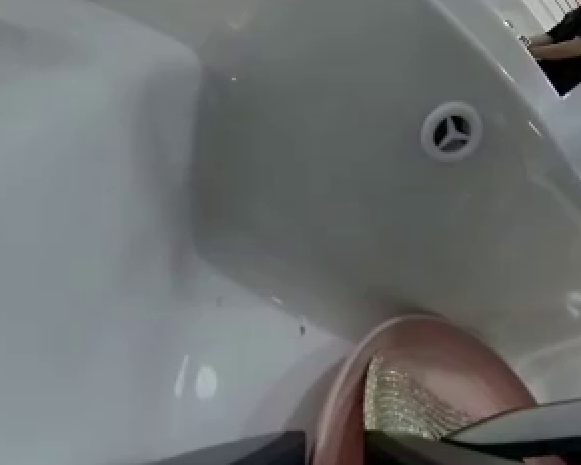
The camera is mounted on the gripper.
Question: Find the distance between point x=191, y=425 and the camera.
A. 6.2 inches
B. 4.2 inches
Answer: B.

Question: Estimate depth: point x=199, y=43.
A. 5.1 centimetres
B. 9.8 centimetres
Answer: B.

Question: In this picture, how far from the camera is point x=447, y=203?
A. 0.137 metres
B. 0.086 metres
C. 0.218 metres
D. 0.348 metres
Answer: A.

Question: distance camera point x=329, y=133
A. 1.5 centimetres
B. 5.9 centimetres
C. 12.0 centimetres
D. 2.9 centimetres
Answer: C.

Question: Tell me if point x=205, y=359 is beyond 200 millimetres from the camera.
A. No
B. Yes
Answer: A.

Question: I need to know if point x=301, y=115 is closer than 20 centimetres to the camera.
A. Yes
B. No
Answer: A.

